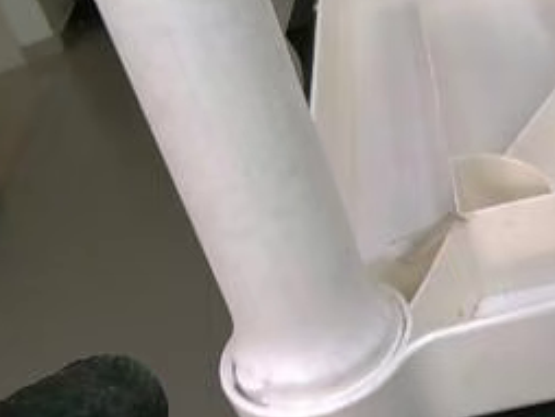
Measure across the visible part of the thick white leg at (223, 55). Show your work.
Actual span ≈ 3.2 cm
Opposite edges: (136, 89), (277, 35)
Apparent span = √((277 − 136)² + (89 − 35)²) = 151 px
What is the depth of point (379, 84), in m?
0.399
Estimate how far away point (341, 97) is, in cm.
38.7
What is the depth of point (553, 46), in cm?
42.4
